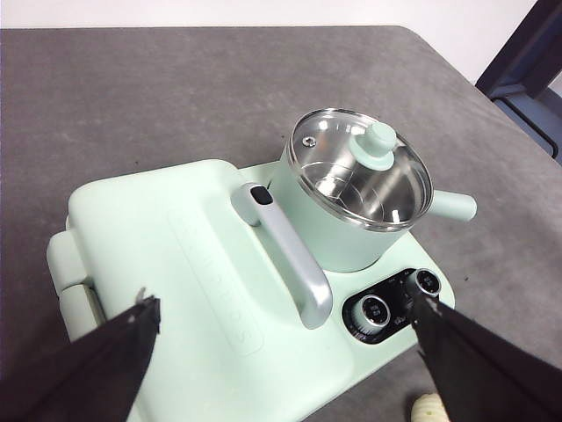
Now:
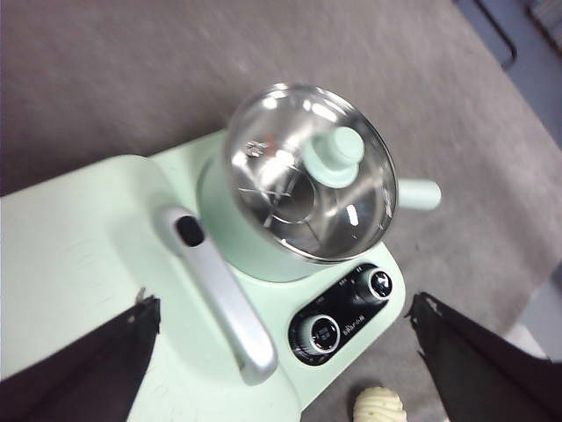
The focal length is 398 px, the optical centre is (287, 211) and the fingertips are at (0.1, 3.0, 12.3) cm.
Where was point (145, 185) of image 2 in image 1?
[227, 177]
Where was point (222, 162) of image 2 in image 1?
[285, 154]
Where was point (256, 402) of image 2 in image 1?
[315, 342]
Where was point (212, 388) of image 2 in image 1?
[277, 323]
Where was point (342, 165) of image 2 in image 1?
[381, 149]
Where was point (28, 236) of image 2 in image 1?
[143, 200]
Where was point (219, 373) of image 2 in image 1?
[283, 313]
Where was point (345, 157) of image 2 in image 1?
[382, 141]
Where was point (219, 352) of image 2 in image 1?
[282, 297]
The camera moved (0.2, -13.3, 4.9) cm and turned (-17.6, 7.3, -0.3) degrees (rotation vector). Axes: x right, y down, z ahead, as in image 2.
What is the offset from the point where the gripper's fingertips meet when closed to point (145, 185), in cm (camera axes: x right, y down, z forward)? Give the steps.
In image 1: (227, 177)
Lens distortion: small
Without the rotation = (227, 177) rotated by (17.6, -7.3, 0.3) degrees = (167, 43)
Shift in y = 43 - 185 = -142 px
Pixels from centre = 43 - 211 = -168 px
Depth = (focal length · move down - pixels from centre · move ahead) / shift = (398 · (-13.3) - (-168) · 4.9) / (-142) = (-5293.4 - (-823.2)) / (-142) = -4470.2 / (-142) = 31.5 cm
Right of the camera = (x - centre x) · depth / focal length = (145 - 287) · 31.5 / 398 = -11.2 cm
Down from the camera = (y - centre y) · depth / focal length = (185 - 211) · 31.5 / 398 = -2.1 cm
Offset = (right, down, depth) - fingertips = (-11.2, -2.1, 31.5) - (0.1, 3.0, 12.3) = (-11.3, -5.1, 19.2) cm
Between the fingers? no
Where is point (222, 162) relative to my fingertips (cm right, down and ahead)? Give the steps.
In image 1: (285, 154)
Lens distortion: small
Without the rotation = (285, 154) rotated by (17.6, -7.3, 0.3) degrees = (231, 17)
Shift in y = 17 - 162 = -145 px
Pixels from centre = 17 - 211 = -194 px
Depth = (focal length · move down - pixels from centre · move ahead) / shift = (398 · (-13.3) - (-194) · 4.9) / (-145) = (-5293.4 - (-950.6)) / (-145) = -4342.8 / (-145) = 30.0 cm
Right of the camera = (x - centre x) · depth / focal length = (222 - 287) · 30.0 / 398 = -4.9 cm
Down from the camera = (y - centre y) · depth / focal length = (162 - 211) · 30.0 / 398 = -3.7 cm
Offset = (right, down, depth) - fingertips = (-4.9, -3.7, 30.0) - (0.1, 3.0, 12.3) = (-5.0, -6.7, 17.7) cm
Between the fingers? no
